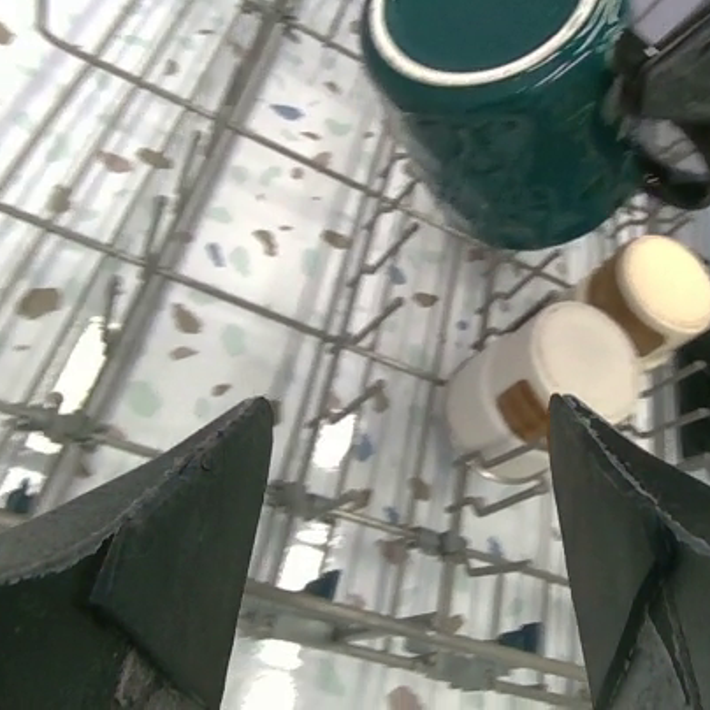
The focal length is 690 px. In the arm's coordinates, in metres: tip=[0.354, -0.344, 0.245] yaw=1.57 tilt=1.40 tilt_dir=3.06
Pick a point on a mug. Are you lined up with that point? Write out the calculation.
Mug: pixel (494, 20)
Where the gripper would land, going straight down: (212, 566)
Error right in the picture ≈ 0.013 m
Error up in the picture ≈ 0.111 m
Picture right, in the arm's axes = (cos(yaw), sin(yaw)) = (cos(1.57), sin(1.57)) = (0.001, 1.000)
Picture up, in the arm's axes = (-sin(yaw), cos(yaw)) = (-1.000, 0.001)
Move = error right × picture right + error up × picture up = 0.013 × (0.001, 1.000) + 0.111 × (-1.000, 0.001) = (-0.111, 0.013) m
Goal = tip + move = (0.354, -0.344) + (-0.111, 0.013) = (0.243, -0.331) m
Length of the move = √((-0.111)² + 0.013²) = 0.112 m
Lined up (within 0.02 m)? 0.112 ≥ 0.02, so no
